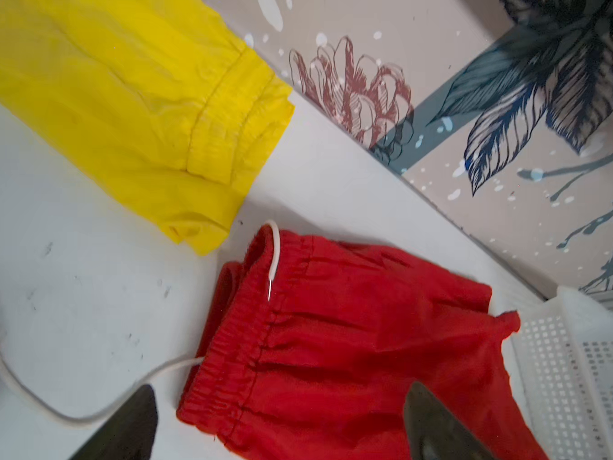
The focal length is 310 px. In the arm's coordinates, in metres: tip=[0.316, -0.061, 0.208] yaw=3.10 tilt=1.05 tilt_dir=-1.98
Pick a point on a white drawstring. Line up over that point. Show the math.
White drawstring: pixel (85, 422)
Where the gripper would land: (142, 395)
Error right in the image ≈ -0.035 m
Error up in the image ≈ -0.015 m
Image right, in the arm's axes = (cos(yaw), sin(yaw)) = (cos(3.10), sin(3.10)) = (-0.999, 0.042)
Image up, in the arm's axes = (-sin(yaw), cos(yaw)) = (-0.042, -0.999)
Move = error right × image right + error up × image up = -0.035 × (-0.999, 0.042) + (-0.015) × (-0.042, -0.999) = (0.036, 0.014) m
Goal = tip + move = (0.316, -0.061) + (0.036, 0.014) = (0.352, -0.047) m
Distance to move = √(0.036² + 0.014²) = 0.039 m
Lined up before moving (within 0.02 m)? 0.039 ≥ 0.02, so no
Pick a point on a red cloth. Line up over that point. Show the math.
Red cloth: pixel (369, 321)
Where the gripper would land: (142, 395)
Error right in the image ≈ 0.217 m
Error up in the image ≈ 0.063 m
Image right, in the arm's axes = (cos(yaw), sin(yaw)) = (cos(3.10), sin(3.10)) = (-0.999, 0.042)
Image up, in the arm's axes = (-sin(yaw), cos(yaw)) = (-0.042, -0.999)
Move = error right × image right + error up × image up = 0.217 × (-0.999, 0.042) + 0.063 × (-0.042, -0.999) = (-0.219, -0.054) m
Goal = tip + move = (0.316, -0.061) + (-0.219, -0.054) = (0.097, -0.115) m
Distance to move = √((-0.219)² + (-0.054)²) = 0.226 m
Lined up before moving (within 0.02 m)? 0.226 ≥ 0.02, so no
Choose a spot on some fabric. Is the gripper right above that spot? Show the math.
Fabric: pixel (97, 47)
Where the gripper would land: (142, 395)
Error right in the image ≈ -0.099 m
Error up in the image ≈ 0.277 m
Image right, in the arm's axes = (cos(yaw), sin(yaw)) = (cos(3.10), sin(3.10)) = (-0.999, 0.042)
Image up, in the arm's axes = (-sin(yaw), cos(yaw)) = (-0.042, -0.999)
Move = error right × image right + error up × image up = -0.099 × (-0.999, 0.042) + 0.277 × (-0.042, -0.999) = (0.087, -0.281) m
Goal = tip + move = (0.316, -0.061) + (0.087, -0.281) = (0.403, -0.342) m
Distance to move = √(0.087² + (-0.281)²) = 0.294 m
Lined up (within 0.02 m)? 0.294 ≥ 0.02, so no
